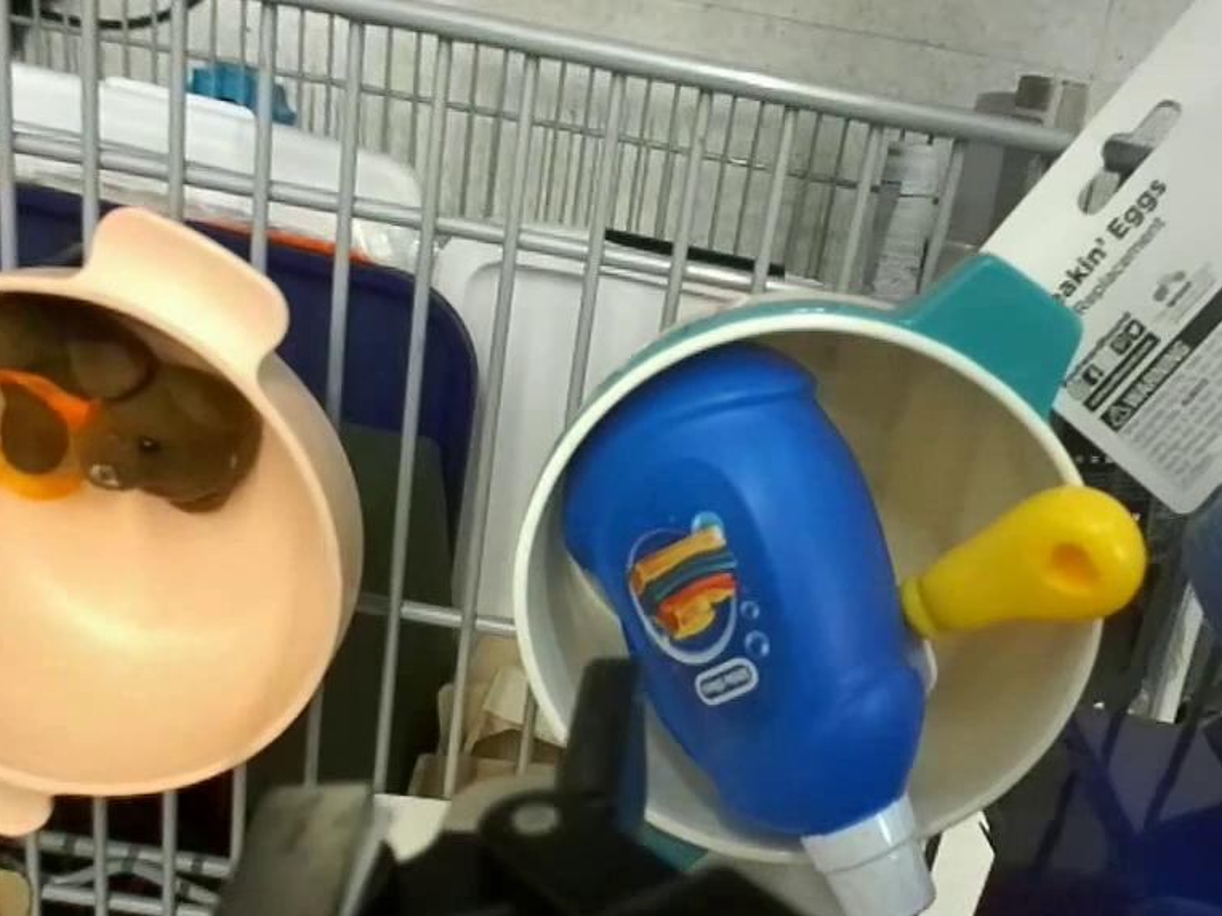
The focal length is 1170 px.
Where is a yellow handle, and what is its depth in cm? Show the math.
Location: (1030, 561)
Endpoints: (925, 570), (1143, 547)
Span in the image = sqrt((1143 - 925)^2 + (570 - 547)^2) = 219 px
Real span: about 4.7 cm
Depth = focal length * real span / span in the image = 1170 * 4.7 / 219 = 25.1 cm
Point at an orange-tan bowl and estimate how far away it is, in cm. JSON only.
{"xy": [104, 641], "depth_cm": 30.6}
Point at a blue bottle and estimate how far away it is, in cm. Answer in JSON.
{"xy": [761, 594], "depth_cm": 23.9}
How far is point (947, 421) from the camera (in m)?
0.258
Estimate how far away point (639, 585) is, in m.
0.250
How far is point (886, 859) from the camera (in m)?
0.253
